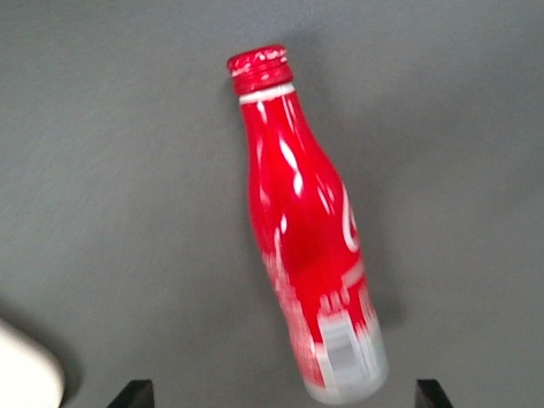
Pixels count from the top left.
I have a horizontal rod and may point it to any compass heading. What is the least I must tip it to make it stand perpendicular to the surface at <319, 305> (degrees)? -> 81°.
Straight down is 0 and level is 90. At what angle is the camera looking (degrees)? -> 15°.
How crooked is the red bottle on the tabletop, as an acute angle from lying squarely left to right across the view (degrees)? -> 73°.
